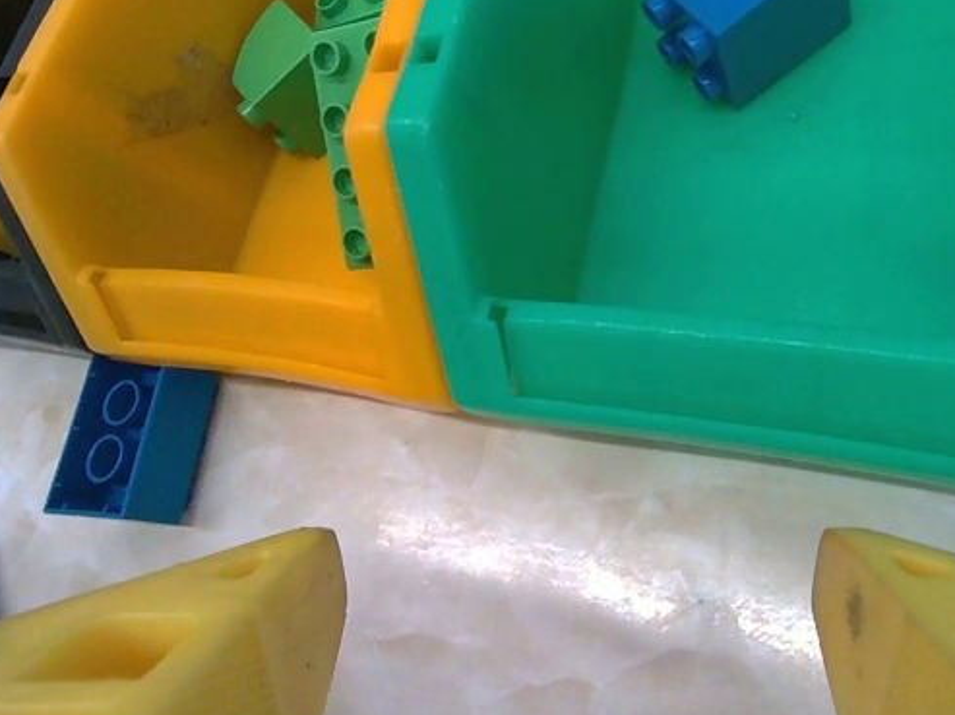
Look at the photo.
### If the camera pans steadily, which direction, left or right, keeps the orange-yellow container at (x=188, y=299) in view the longest?
Options: right | left
left

### Which side of centre, right or left, is the only one the flat blue lego at (x=128, y=442) is present in?
Options: left | right
left

### The green container at (x=771, y=388) would fall on which page of a book spread, left or right, if the image is printed mirrored?
Options: left | right
left

### Suppose the green container at (x=771, y=388) gets nudged to the right in the picture; would it end up more centred?
Options: yes | no
no

